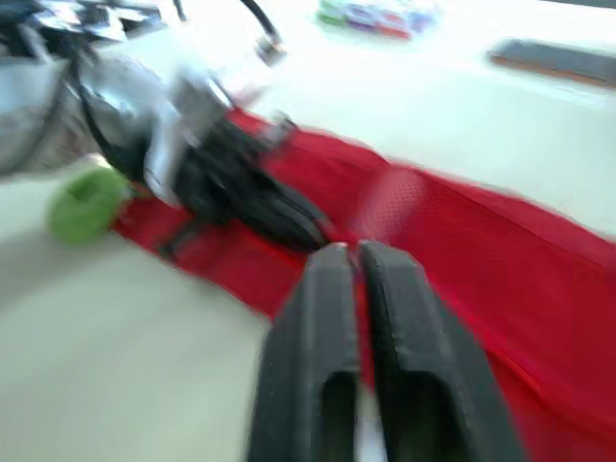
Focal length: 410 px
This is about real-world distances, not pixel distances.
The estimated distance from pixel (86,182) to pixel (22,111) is 2.7 in.
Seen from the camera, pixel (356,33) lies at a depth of 22.4 in.
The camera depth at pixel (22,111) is 9.3 in.
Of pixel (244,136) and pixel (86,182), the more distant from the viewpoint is pixel (86,182).
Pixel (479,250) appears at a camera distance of 9.3 in.
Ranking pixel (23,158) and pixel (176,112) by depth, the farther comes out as pixel (23,158).
